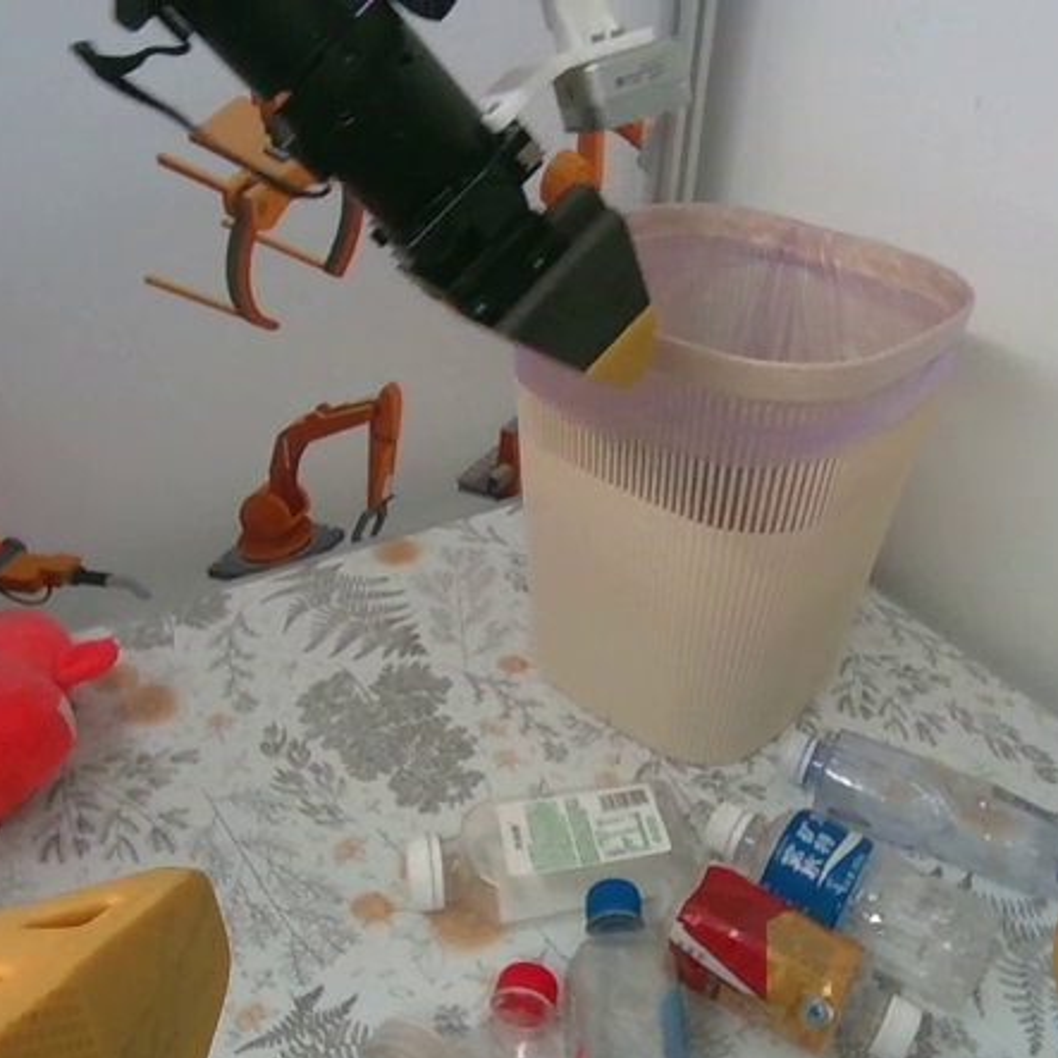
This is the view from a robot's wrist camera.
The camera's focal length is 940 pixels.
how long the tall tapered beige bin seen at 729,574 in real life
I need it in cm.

About 37.2 centimeters.

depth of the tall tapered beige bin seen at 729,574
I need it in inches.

It's roughly 21.0 inches from the lens.

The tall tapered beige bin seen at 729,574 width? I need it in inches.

roughly 9.6 inches

